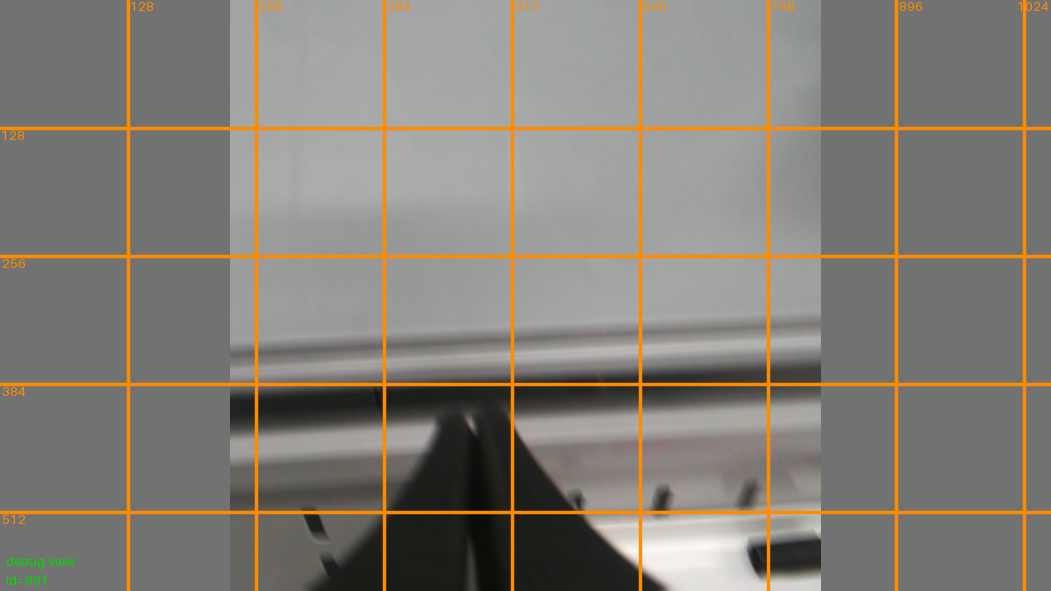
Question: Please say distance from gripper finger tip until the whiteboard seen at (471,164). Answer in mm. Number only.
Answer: 144

